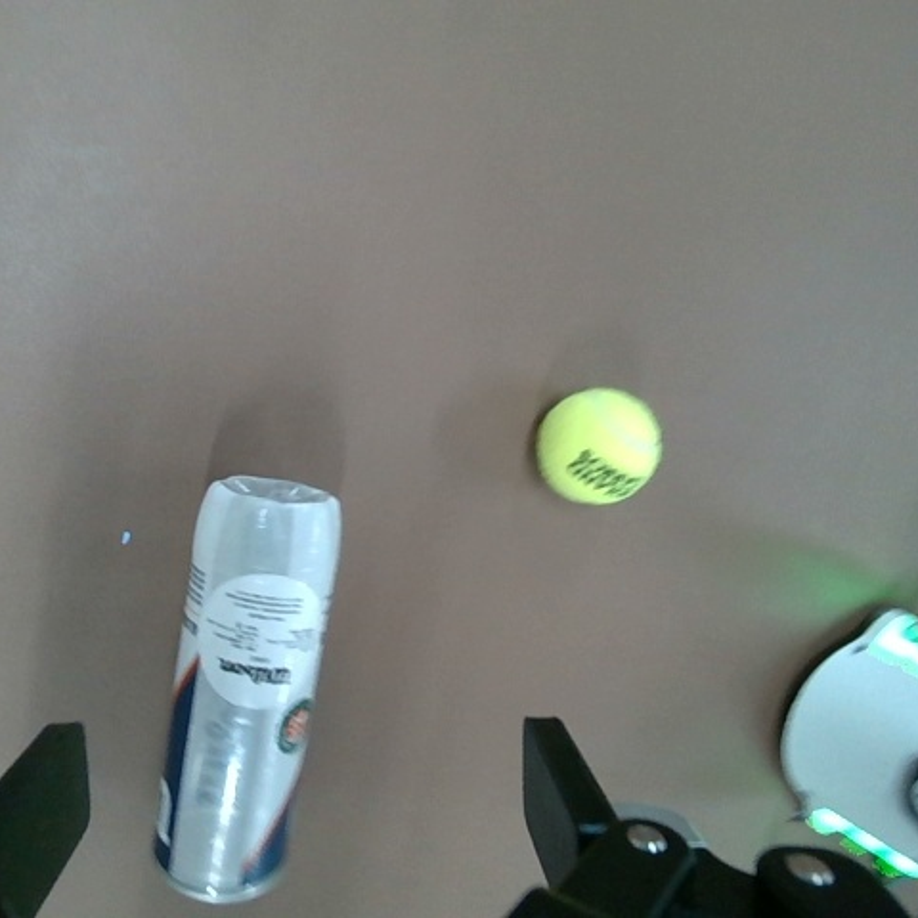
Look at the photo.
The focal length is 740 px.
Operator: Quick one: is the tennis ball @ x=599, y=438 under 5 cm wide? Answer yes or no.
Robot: No
